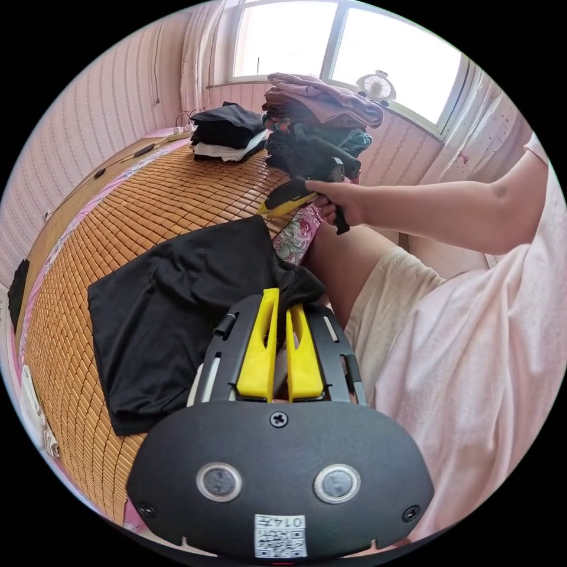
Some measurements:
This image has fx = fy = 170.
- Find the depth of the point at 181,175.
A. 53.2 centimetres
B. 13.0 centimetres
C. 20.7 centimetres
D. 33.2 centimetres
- A
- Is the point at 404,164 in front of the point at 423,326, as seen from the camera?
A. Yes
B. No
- B
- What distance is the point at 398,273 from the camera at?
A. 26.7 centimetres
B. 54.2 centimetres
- A
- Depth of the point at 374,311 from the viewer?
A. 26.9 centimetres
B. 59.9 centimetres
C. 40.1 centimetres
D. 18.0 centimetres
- A
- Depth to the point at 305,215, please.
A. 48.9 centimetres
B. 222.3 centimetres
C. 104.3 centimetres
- A
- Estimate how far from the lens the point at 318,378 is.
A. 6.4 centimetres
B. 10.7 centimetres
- A
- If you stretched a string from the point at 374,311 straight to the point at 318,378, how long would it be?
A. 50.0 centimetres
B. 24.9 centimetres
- B
